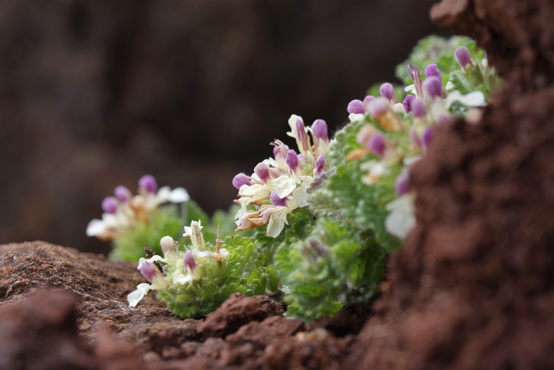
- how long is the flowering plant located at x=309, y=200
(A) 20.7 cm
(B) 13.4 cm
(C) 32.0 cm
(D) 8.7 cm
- (B)
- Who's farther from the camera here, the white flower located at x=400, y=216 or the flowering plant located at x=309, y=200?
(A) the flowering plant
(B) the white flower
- (A)
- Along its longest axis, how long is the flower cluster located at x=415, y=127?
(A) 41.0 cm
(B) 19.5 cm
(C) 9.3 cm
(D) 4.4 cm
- (D)
